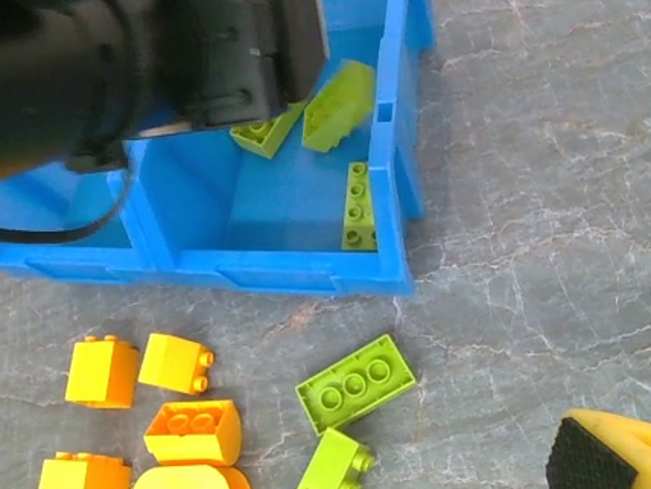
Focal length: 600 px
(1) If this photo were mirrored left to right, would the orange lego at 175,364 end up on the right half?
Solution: yes
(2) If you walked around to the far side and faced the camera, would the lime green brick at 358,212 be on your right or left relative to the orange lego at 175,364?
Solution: left
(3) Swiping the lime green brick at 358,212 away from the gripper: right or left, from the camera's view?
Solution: right
